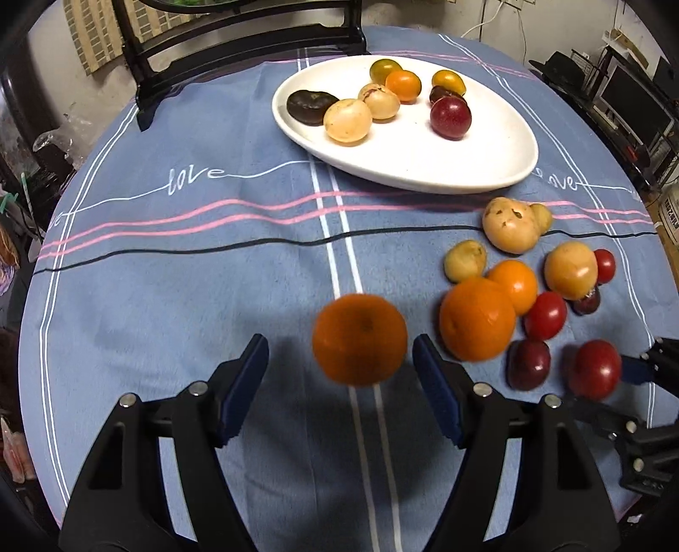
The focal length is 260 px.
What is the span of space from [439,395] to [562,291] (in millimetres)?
133

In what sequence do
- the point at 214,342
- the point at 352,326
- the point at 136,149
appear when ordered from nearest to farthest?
the point at 352,326 → the point at 214,342 → the point at 136,149

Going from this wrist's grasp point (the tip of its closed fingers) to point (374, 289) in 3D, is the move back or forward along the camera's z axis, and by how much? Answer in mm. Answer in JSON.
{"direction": "forward", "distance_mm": 21}

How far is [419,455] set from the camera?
0.109 meters

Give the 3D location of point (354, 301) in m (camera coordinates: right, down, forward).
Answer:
(0.007, 0.015, 0.118)

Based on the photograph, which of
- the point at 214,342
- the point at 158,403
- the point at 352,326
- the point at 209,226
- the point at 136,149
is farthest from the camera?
the point at 136,149

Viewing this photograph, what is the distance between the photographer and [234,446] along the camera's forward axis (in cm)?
11.1

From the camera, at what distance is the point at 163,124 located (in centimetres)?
24.6

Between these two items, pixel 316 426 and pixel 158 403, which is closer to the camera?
pixel 158 403

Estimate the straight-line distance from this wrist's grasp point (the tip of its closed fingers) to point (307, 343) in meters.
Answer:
0.020

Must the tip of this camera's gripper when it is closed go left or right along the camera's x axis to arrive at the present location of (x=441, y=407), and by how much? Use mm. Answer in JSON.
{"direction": "right", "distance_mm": 36}

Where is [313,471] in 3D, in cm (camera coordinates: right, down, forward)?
(-1.3, 10.6, 10.6)

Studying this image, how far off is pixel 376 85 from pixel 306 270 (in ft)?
0.606

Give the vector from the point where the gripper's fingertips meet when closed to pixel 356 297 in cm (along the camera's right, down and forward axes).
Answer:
(0.8, -2.2, -0.9)

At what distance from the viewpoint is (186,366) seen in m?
0.129

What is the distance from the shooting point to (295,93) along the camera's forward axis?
0.644ft

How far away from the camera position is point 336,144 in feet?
0.643

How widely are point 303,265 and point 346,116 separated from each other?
11.7cm

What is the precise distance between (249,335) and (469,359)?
0.120 m

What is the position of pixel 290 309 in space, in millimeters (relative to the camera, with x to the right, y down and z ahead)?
(-28, 23, 147)

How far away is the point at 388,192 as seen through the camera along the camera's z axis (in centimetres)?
18.1

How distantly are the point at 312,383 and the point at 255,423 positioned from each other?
40 millimetres

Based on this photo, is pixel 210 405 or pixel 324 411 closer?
pixel 210 405

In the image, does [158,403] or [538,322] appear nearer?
[158,403]

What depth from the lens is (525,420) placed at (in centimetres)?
5.9

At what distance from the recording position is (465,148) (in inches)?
7.91

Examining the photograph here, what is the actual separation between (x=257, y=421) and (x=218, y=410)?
0.211 feet
